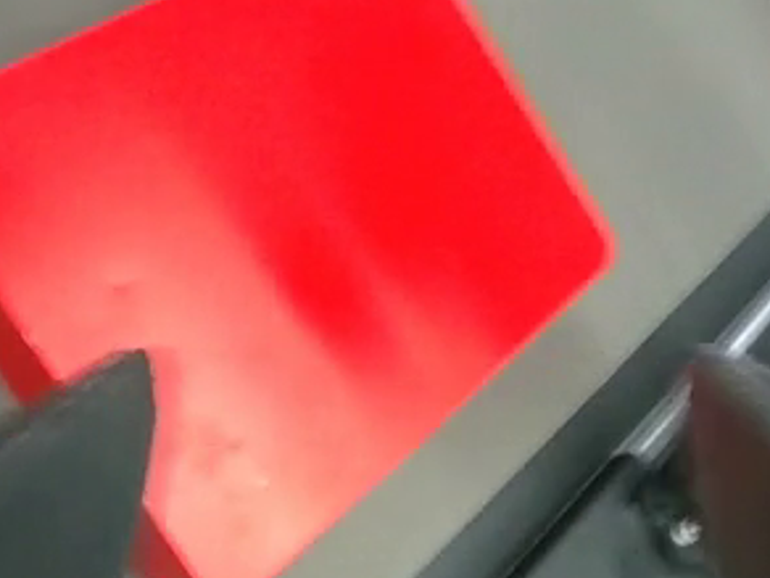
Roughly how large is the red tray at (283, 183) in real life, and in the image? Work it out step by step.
True size: about 24.8 cm
Opposite edges: (22, 395), (501, 63)
Apparent size = sqrt((501 - 22)^2 + (395 - 63)^2) = 583 px
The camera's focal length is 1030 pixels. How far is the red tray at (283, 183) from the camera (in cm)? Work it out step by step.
Depth = focal length * true size / apparent size = 1030 * 24.8 / 583 = 43.8 cm
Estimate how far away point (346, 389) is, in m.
0.39
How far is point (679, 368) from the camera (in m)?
0.59
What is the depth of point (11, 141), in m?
0.35
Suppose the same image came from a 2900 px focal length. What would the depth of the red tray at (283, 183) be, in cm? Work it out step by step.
Depth = focal length * true size / apparent size = 2900 * 24.8 / 583 = 123.4 cm
